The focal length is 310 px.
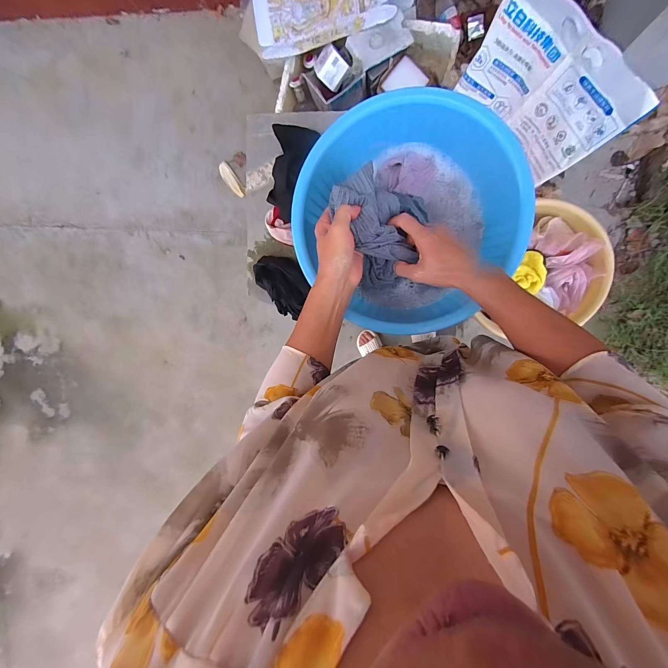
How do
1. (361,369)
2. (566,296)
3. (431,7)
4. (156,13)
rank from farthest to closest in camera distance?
(156,13)
(431,7)
(566,296)
(361,369)

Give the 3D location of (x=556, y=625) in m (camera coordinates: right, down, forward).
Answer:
(0.106, 0.139, 0.147)

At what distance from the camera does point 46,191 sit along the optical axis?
165.4 cm

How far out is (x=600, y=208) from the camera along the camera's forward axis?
51.03 inches

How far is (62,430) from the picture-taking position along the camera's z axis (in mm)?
1803

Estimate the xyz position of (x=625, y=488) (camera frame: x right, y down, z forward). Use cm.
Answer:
(17.6, 9.3, 18.7)

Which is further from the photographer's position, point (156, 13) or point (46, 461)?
point (46, 461)

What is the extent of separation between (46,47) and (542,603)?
251.0cm

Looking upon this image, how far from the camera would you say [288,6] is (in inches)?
41.46

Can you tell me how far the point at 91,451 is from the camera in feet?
6.28

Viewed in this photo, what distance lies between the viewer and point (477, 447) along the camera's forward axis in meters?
0.25

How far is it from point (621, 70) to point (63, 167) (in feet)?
7.29

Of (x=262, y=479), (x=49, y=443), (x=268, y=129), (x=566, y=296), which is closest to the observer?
(x=262, y=479)

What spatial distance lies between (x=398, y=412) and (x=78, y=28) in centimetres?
228.8

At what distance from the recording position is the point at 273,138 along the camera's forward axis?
1.05m

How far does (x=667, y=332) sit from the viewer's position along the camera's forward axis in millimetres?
1380

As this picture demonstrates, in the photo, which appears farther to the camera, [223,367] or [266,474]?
[223,367]

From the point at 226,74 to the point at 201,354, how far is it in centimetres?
136.8

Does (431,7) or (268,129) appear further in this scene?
(431,7)

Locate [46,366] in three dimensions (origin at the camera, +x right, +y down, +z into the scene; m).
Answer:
(-1.692, 0.194, 1.816)

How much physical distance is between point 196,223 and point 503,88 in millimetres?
1423

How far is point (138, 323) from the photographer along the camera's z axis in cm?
165.5

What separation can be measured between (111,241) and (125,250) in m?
0.14
